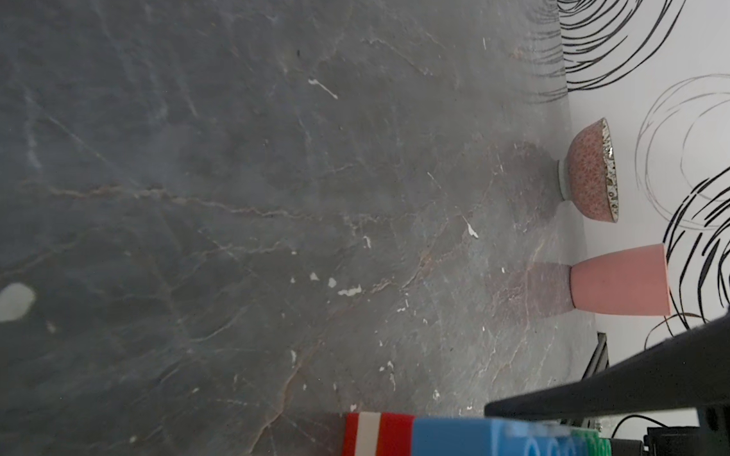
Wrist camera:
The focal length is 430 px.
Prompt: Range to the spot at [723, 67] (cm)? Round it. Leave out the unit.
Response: 52

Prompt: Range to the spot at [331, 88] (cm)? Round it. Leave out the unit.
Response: 18

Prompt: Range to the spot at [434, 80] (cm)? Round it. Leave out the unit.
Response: 25

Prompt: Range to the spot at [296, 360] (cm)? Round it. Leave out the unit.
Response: 15

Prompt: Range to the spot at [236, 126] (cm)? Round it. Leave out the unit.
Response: 14

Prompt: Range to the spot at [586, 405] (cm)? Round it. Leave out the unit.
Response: 10

